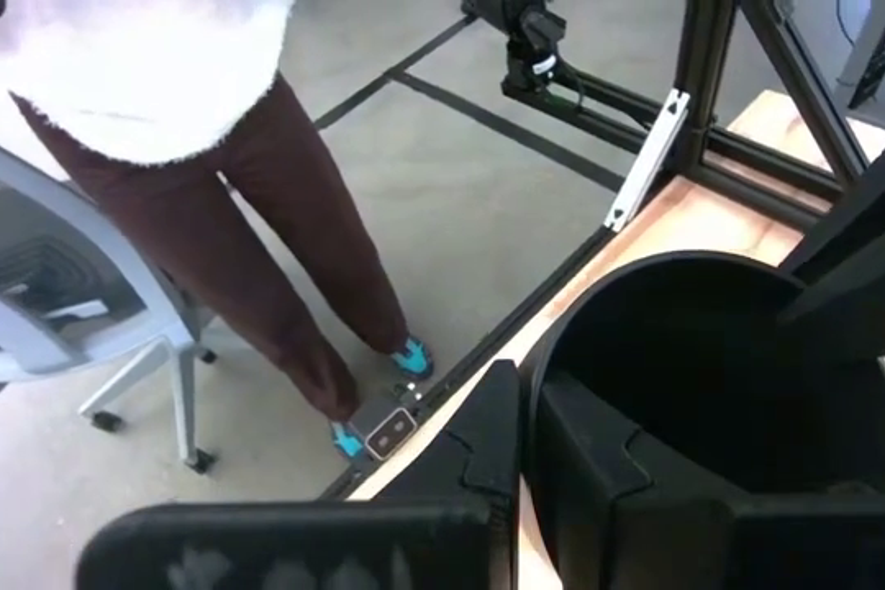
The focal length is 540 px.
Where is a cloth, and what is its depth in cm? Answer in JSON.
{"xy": [166, 202], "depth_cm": 73.2}
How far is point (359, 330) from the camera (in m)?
1.312
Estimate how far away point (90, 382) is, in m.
1.553
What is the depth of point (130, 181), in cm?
68.8
